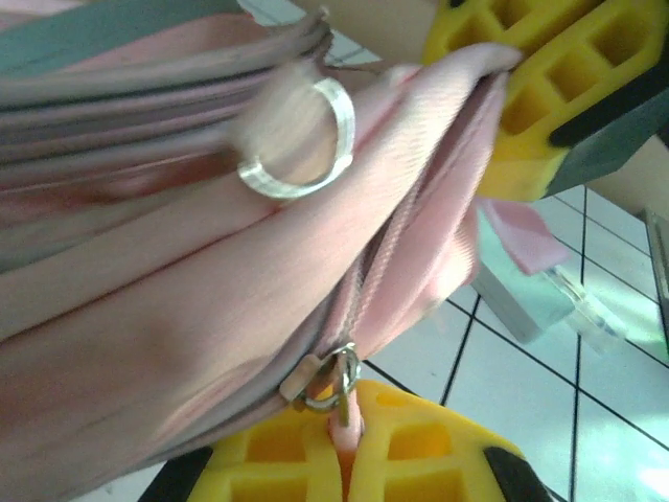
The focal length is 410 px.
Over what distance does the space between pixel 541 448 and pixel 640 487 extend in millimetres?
80

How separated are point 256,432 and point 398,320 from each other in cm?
3.3

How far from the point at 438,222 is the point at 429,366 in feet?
0.77

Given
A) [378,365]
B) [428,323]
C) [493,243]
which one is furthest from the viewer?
[493,243]

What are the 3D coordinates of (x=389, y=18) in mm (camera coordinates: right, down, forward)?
(92, -380, 663)

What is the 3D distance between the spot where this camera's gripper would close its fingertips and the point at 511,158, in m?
0.07

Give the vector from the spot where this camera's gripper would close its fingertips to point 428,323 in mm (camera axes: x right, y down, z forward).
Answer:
(73, 20, 227)

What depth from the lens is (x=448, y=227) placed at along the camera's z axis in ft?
0.27

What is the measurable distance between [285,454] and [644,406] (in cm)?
39.7

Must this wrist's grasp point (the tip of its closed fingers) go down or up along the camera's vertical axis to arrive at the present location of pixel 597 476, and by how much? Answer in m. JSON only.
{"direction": "down", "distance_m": 0.120}

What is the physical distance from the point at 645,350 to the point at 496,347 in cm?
18.6

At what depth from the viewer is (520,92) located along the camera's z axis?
101mm

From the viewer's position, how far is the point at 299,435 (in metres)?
0.07

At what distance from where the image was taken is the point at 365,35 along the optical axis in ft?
2.27

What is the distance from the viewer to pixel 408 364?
28.9 centimetres

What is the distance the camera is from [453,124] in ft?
0.30

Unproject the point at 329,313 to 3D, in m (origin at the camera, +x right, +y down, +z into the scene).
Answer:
(0.000, 0.010, 0.069)

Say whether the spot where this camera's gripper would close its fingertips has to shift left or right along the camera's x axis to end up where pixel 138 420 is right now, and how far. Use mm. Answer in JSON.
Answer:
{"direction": "left", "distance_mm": 29}

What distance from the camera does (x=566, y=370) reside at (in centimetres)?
34.1

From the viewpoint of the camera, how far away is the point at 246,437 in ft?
0.22

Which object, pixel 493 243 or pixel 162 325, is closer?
pixel 162 325

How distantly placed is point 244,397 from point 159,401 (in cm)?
1.3

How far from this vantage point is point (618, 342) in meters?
0.39

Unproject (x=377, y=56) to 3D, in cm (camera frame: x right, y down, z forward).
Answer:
(7.2, -31.2, 65.3)

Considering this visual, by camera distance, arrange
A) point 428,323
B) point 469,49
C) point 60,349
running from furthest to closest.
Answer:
point 428,323
point 469,49
point 60,349

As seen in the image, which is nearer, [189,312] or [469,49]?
[189,312]
